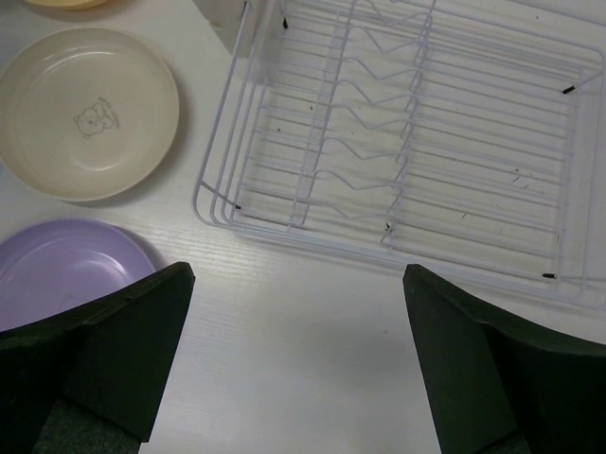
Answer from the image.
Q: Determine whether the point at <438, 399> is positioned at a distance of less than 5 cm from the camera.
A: nope
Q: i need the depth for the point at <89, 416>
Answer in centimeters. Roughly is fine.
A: 9 cm from the camera.
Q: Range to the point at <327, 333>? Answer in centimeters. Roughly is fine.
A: That's 40 cm.
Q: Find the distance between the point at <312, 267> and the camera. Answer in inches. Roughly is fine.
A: About 16 in.
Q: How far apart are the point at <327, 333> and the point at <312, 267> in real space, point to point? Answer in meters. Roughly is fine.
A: Roughly 0.07 m.
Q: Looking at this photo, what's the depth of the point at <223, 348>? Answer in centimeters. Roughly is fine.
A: That's 39 cm.
